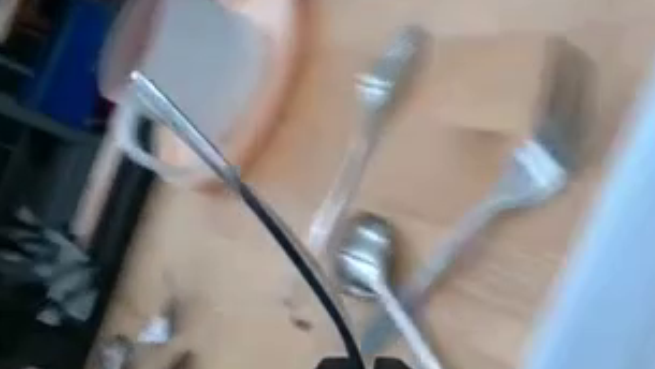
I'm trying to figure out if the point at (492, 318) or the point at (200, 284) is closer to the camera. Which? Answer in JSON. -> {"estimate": "point at (492, 318)"}
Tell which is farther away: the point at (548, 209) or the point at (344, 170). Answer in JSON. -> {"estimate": "point at (344, 170)"}
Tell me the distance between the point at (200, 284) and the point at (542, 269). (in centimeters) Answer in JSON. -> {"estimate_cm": 29.0}
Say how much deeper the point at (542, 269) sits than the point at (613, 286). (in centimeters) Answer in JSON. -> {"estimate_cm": 6.6}
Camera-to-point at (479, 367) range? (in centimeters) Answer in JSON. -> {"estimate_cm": 28.0}
